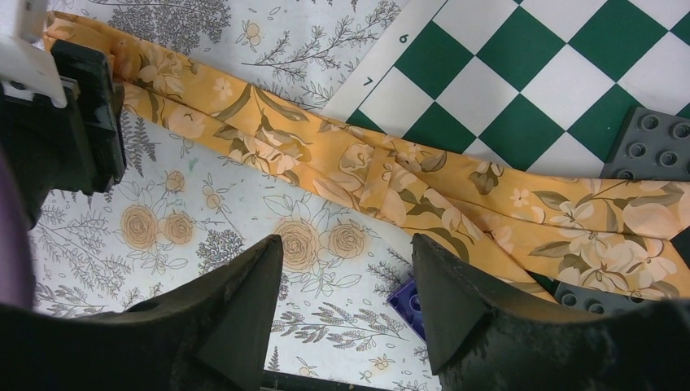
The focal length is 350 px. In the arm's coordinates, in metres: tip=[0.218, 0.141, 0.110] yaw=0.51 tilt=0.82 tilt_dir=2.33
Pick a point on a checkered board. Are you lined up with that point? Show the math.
Checkered board: pixel (501, 81)
Going straight down, the gripper lands at: (383, 214)
Offset right in the image ≈ 0.075 m
Offset up in the image ≈ 0.085 m
Image right, in the arm's axes = (cos(yaw), sin(yaw)) = (cos(0.51), sin(0.51)) = (0.873, 0.488)
Image up, in the arm's axes = (-sin(yaw), cos(yaw)) = (-0.488, 0.873)
Move = offset right × image right + offset up × image up = 0.075 × (0.873, 0.488) + 0.085 × (-0.488, 0.873) = (0.024, 0.111) m
Goal = tip + move = (0.218, 0.141) + (0.024, 0.111) = (0.242, 0.252) m
Distance to move = √(0.024² + 0.111²) = 0.114 m
Lined up (within 0.02 m)? 0.114 ≥ 0.02, so no
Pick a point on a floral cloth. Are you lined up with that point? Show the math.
Floral cloth: pixel (583, 231)
Going straight down, the gripper lands at: (383, 214)
Offset right in the image ≈ 0.119 m
Offset up in the image ≈ -0.007 m
Image right, in the arm's axes = (cos(yaw), sin(yaw)) = (cos(0.51), sin(0.51)) = (0.873, 0.488)
Image up, in the arm's axes = (-sin(yaw), cos(yaw)) = (-0.488, 0.873)
Move = offset right × image right + offset up × image up = 0.119 × (0.873, 0.488) + (-0.007) × (-0.488, 0.873) = (0.107, 0.052) m
Goal = tip + move = (0.218, 0.141) + (0.107, 0.052) = (0.325, 0.193) m
Distance to move = √(0.107² + 0.052²) = 0.119 m
Lined up (within 0.02 m)? 0.119 ≥ 0.02, so no
